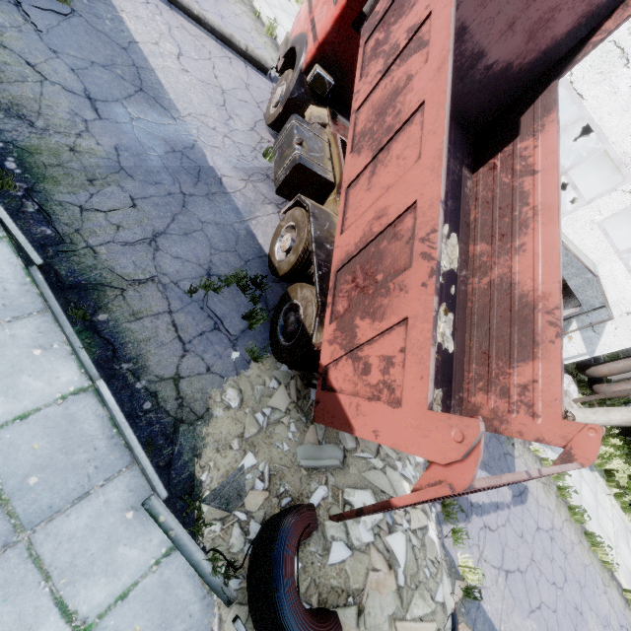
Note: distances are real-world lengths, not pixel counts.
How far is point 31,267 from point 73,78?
12.1 ft

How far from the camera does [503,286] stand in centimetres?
517

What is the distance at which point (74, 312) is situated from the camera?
3672 millimetres

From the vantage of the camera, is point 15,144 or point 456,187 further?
point 456,187

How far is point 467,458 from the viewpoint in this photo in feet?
7.29

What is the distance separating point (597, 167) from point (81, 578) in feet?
109

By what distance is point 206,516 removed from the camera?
12.1 feet

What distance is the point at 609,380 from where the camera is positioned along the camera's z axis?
752 inches

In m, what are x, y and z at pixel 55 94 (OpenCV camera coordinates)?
(-3.93, -3.35, 4.77)

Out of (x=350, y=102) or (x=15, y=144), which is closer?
(x=15, y=144)

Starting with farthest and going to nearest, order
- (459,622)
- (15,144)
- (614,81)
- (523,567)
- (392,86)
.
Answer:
(614,81)
(523,567)
(459,622)
(15,144)
(392,86)

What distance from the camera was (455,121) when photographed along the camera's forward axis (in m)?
5.82

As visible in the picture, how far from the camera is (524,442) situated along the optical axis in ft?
31.0

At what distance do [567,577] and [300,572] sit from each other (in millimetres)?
8491

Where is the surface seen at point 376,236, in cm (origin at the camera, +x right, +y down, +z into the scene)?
(65, -85, 339)

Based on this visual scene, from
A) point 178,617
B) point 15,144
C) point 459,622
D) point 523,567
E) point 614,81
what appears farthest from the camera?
point 614,81

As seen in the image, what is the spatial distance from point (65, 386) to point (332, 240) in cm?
393

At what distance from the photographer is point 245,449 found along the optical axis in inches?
168

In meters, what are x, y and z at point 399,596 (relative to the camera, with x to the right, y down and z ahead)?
(1.00, 3.33, 3.73)

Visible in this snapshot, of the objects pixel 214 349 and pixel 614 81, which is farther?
pixel 614 81

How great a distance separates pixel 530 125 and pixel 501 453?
7.64 meters

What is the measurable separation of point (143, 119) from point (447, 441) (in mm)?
6809

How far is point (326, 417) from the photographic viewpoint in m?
3.39
